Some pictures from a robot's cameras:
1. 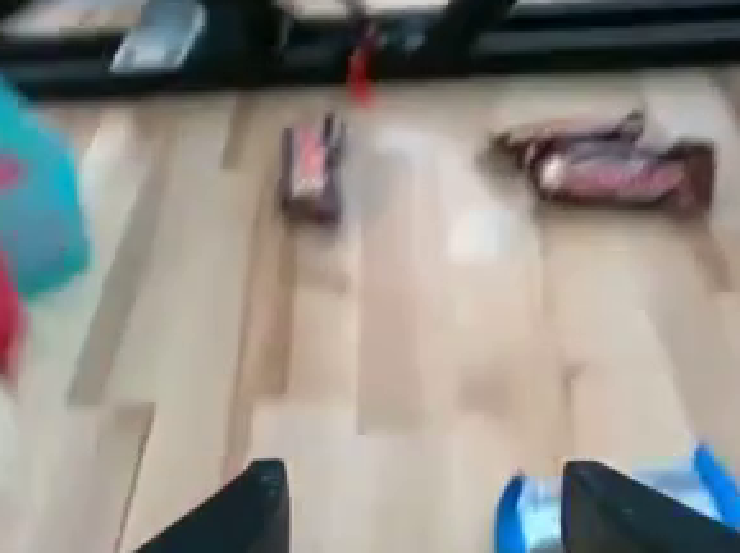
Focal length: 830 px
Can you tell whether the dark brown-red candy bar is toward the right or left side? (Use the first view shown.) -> right
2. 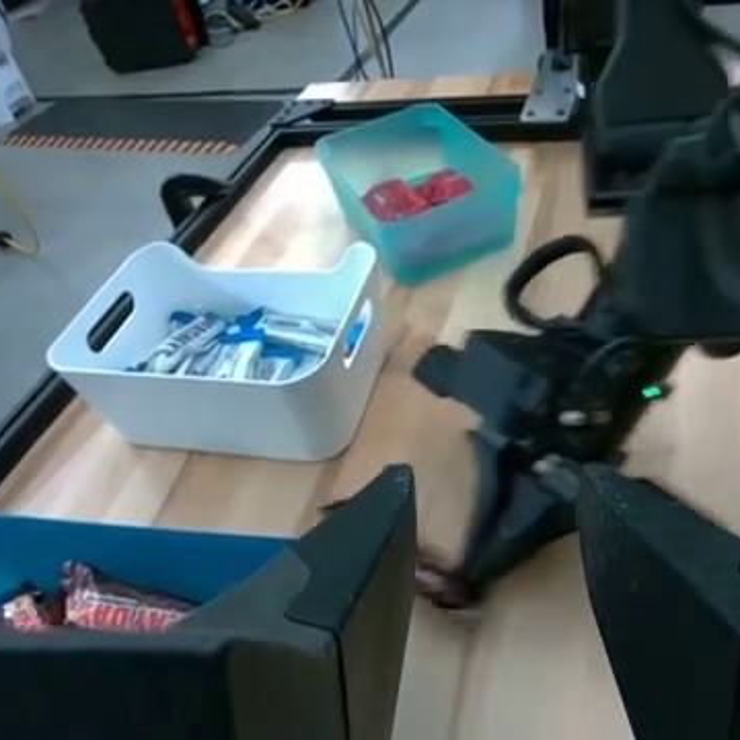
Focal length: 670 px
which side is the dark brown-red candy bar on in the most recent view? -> left
